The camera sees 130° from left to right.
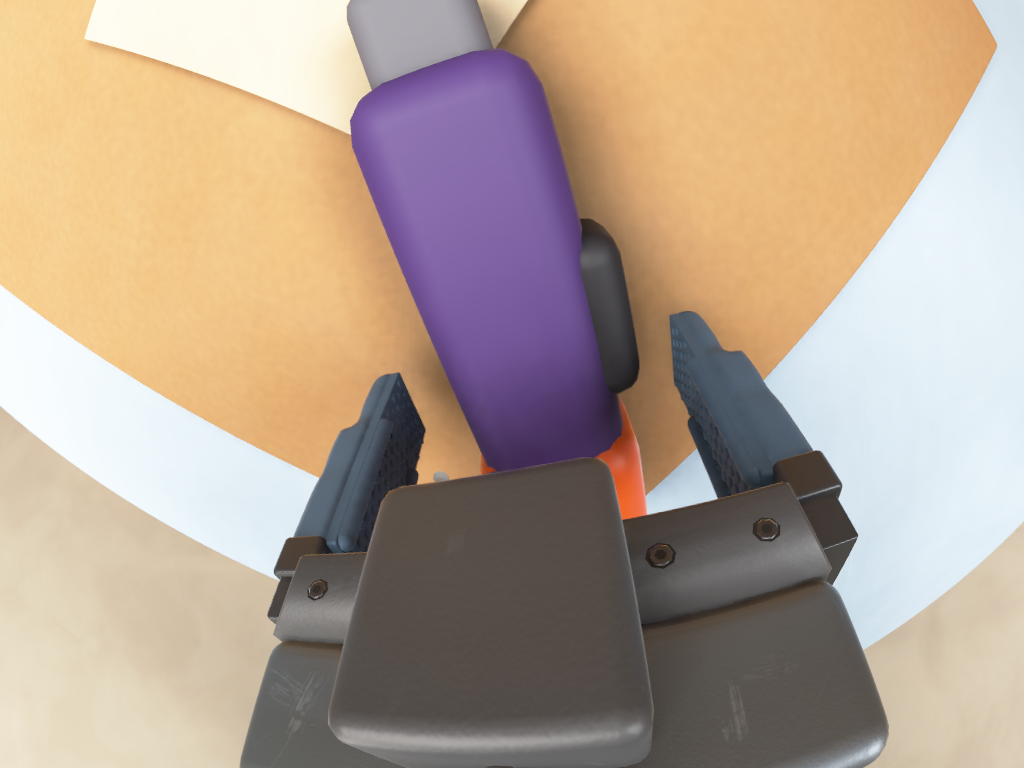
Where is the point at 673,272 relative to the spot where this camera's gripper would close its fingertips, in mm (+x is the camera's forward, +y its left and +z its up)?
(1, -51, 39)

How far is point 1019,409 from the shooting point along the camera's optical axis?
20.2 centimetres

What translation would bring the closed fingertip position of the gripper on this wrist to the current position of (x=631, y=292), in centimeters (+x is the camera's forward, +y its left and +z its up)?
(0.7, -3.6, 3.2)

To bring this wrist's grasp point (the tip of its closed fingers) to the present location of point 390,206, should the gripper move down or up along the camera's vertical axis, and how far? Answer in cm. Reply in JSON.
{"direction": "up", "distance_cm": 4.1}

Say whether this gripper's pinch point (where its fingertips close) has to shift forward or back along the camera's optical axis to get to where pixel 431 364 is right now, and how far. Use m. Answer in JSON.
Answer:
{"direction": "forward", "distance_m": 0.026}

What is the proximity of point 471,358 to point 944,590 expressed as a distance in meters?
0.760

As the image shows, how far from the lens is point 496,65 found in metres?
0.085

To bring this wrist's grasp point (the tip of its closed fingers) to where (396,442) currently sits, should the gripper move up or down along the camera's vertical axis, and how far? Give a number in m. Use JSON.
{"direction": "down", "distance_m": 0.022}

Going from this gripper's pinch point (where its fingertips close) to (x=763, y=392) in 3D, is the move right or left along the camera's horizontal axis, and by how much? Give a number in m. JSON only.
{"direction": "right", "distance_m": 0.053}

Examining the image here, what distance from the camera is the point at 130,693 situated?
2.968 feet

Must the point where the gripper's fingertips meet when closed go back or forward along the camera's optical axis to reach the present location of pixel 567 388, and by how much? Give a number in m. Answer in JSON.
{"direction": "back", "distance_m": 0.027}

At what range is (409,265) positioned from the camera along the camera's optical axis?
0.113m

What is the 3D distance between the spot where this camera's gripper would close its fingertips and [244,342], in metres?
0.133

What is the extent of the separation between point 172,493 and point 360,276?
0.786ft

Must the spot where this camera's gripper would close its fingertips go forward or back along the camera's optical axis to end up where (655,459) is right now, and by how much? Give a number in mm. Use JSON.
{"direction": "forward", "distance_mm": 55}

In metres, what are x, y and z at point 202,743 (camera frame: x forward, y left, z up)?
(0.945, 1.081, -1.255)

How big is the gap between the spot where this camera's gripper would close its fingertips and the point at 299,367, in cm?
10.8

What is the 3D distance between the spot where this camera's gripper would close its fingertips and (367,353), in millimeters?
74

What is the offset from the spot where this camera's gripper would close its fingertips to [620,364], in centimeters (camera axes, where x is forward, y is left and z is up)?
(-2.6, -2.3, 0.3)

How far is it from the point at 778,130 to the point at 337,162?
15.9 cm
